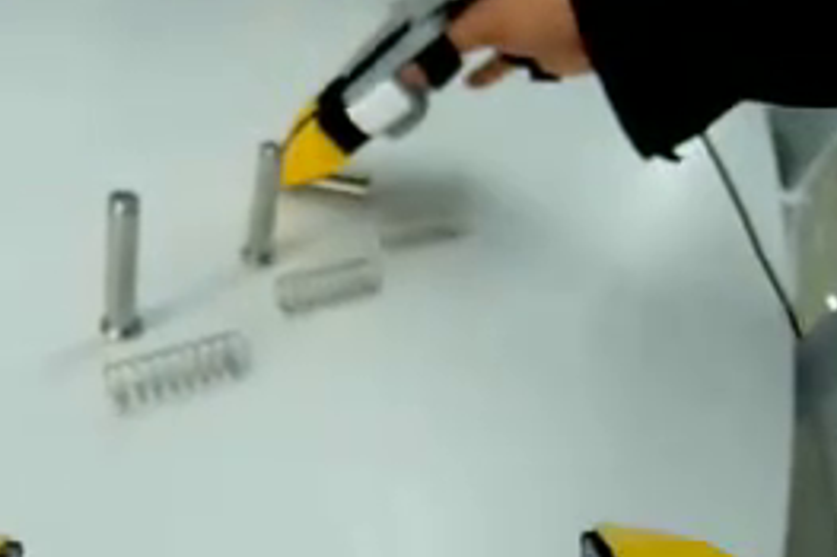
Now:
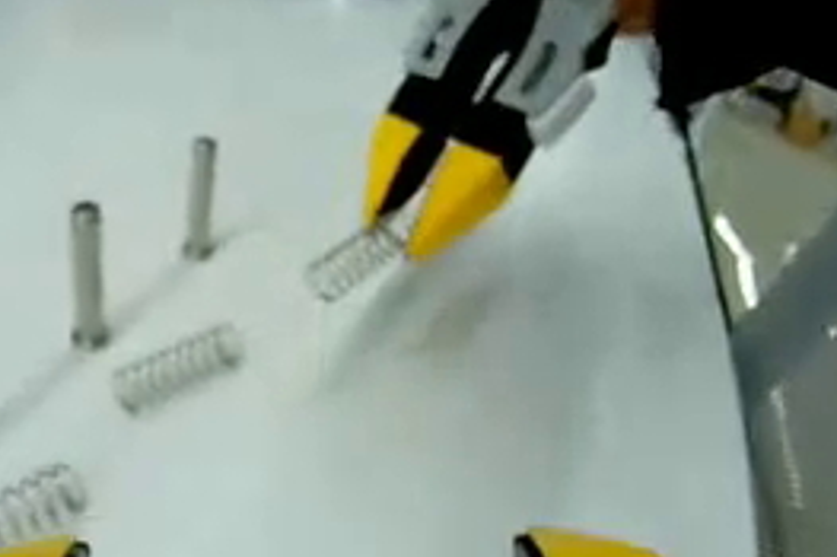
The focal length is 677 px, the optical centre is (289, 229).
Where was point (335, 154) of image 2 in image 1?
[475, 141]
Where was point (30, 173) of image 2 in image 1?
[201, 132]
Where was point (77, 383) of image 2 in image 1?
[244, 285]
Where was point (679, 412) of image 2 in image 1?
[738, 388]
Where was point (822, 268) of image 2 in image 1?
out of view
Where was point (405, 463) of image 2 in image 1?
[505, 379]
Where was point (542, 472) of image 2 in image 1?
[615, 406]
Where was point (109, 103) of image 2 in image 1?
[271, 84]
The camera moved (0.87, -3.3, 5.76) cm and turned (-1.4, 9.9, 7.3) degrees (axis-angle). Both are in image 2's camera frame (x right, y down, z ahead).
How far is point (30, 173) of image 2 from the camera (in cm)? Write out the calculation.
Same point in image 1: (201, 132)
Lens distortion: too large to triangulate
Depth ≈ 38.7 cm
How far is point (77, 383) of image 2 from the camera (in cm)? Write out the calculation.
Same point in image 1: (244, 285)
Lens distortion: too large to triangulate
Depth ≈ 23.3 cm
